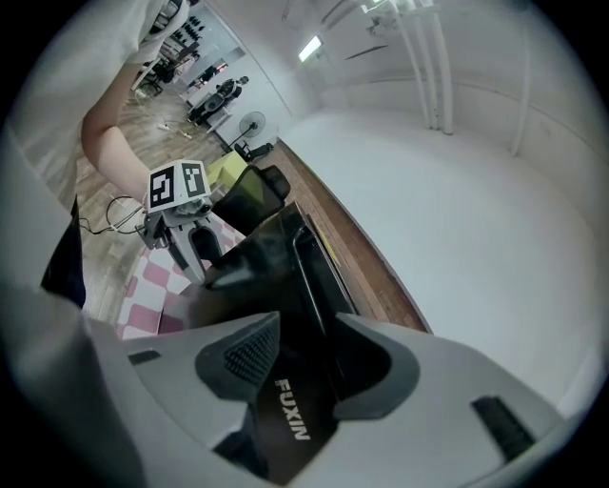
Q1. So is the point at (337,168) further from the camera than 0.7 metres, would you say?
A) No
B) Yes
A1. B

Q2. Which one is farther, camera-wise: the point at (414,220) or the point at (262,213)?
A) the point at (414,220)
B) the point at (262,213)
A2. B

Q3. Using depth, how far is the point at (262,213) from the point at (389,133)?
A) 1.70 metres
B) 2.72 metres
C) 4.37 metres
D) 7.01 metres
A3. A

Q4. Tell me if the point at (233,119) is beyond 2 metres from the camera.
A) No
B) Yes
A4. B

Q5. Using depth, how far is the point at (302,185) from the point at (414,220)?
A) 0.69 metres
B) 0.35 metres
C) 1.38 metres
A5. C

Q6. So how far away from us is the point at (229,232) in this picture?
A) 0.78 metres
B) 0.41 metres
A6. A

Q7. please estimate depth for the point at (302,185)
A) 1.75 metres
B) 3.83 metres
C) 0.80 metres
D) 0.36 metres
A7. A

